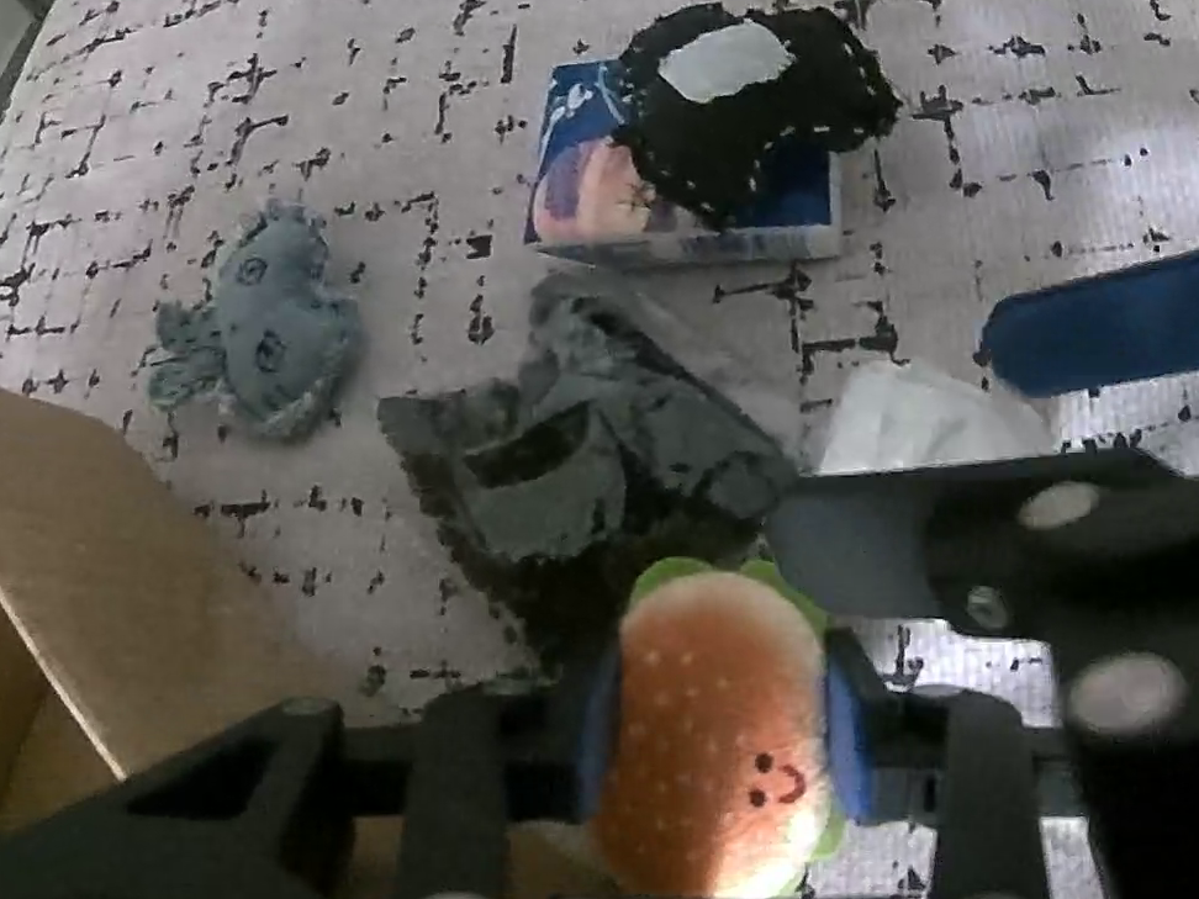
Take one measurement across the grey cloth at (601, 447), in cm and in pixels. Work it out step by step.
True size ≈ 6.4 cm
Edges: (450, 556), (702, 375)
Size in pixels = √((702 - 450)² + (556 - 375)²) = 310 px
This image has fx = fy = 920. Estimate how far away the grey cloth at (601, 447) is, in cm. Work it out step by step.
Depth = focal length × true size / size in pixels = 920 × 6.4 / 310 = 19.0 cm
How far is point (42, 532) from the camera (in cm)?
13.4
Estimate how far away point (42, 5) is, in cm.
106.3
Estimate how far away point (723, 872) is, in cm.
12.5
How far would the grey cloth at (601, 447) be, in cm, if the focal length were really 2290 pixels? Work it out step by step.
Depth = focal length × true size / size in pixels = 2290 × 6.4 / 310 = 47.3 cm
